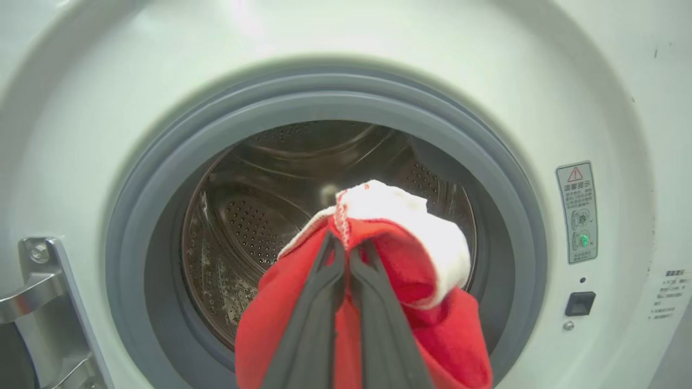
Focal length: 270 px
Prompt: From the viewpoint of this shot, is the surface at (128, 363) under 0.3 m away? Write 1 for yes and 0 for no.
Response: 1

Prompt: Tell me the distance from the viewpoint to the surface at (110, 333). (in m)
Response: 0.196

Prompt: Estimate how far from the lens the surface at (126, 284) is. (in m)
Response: 0.186

